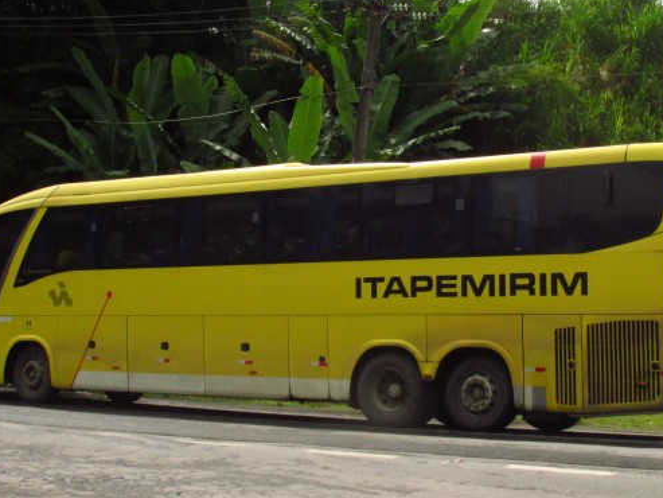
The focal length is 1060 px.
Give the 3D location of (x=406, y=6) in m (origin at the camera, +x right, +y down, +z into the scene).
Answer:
(1.79, -5.79, 25.11)

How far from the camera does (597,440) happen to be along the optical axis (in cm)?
1212

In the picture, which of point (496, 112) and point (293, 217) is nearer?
point (293, 217)

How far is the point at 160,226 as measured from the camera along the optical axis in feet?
50.7

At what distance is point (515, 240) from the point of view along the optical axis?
12397mm

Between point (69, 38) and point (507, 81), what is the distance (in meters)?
12.4

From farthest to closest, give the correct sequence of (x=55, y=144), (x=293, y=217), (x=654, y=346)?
(x=55, y=144) → (x=293, y=217) → (x=654, y=346)

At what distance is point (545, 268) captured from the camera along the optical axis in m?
12.1

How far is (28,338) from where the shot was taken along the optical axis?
55.7 ft

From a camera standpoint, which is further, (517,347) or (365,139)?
(365,139)

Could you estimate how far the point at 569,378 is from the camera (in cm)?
1183

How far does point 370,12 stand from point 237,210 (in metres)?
9.87

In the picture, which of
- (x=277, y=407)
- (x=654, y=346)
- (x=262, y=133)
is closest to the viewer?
(x=654, y=346)

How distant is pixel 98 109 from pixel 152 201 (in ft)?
39.2

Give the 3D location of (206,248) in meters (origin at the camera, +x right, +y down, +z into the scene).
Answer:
(-1.77, -0.01, 14.96)

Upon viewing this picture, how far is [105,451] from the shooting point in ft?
34.3

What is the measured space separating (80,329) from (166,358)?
5.91 ft

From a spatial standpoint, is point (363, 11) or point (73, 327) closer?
point (73, 327)

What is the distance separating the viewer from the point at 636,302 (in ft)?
37.5

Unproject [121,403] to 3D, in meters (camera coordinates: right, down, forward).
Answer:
(-3.51, 2.58, 17.78)

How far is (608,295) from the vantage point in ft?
38.0

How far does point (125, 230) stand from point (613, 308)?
7610 mm

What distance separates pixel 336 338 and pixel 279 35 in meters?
15.5
